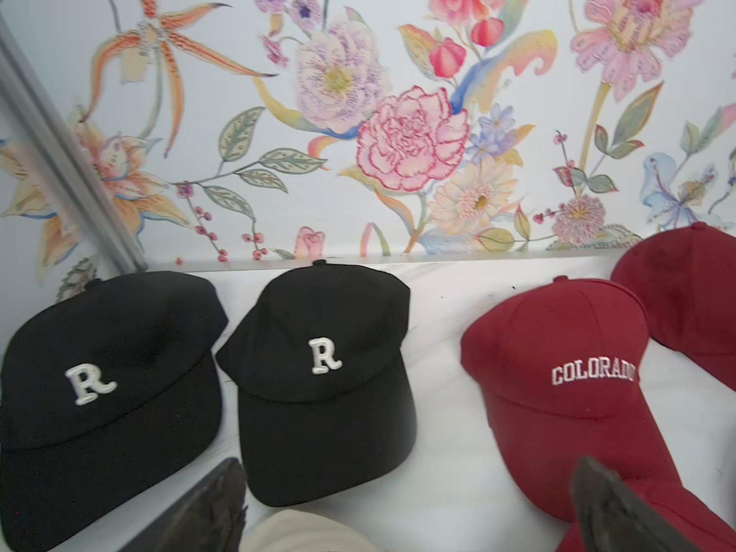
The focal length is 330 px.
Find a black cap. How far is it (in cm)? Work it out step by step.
Pixel: (106, 416)
Opposite edges: (45, 310), (153, 484)
Span in the image = √((153 - 45)² + (484 - 310)²) = 205 px
Actual span ≈ 18.3 cm
Depth = focal length · actual span / span in the image = 330 · 18.3 / 205 = 29.5 cm
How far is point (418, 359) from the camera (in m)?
0.384
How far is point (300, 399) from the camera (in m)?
0.308
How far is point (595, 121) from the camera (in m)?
0.466
